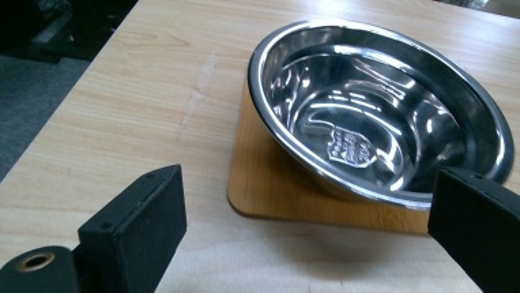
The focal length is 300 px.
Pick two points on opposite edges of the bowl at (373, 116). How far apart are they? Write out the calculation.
Real span ≈ 13.5 cm
Edge pixels: (248, 77), (512, 154)
Span in pixels = √((512 − 248)² + (154 − 77)²) = 275 px
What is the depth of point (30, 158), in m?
0.149
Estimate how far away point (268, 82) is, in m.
0.160
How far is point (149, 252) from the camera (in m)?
0.072
